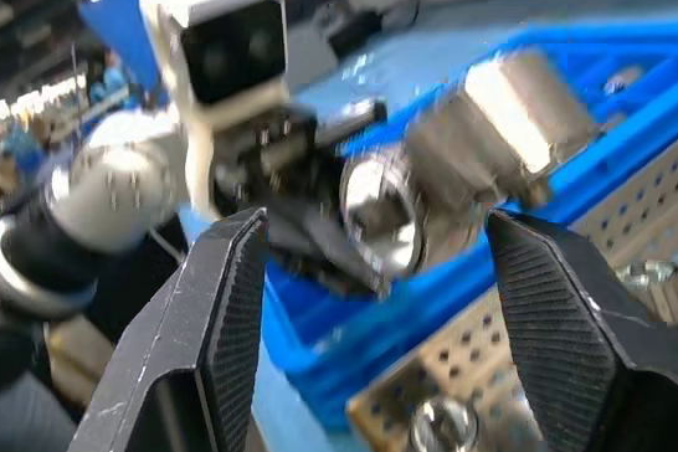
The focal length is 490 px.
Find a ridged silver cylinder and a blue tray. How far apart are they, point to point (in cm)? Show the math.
Ridged silver cylinder: at (455, 450), depth ≈ 21.4 cm
Blue tray: at (330, 343), depth ≈ 25.1 cm
Difference in the image plane ≈ 6.5 cm
Depth difference = 25.1 - 21.4 = 3.7 cm
Distance = √(difference in the image plane² + depth difference²) = √(6.5² + 3.7²) = 7.5 cm
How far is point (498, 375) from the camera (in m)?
0.256
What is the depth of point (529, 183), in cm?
10.0
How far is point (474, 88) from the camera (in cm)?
9.9
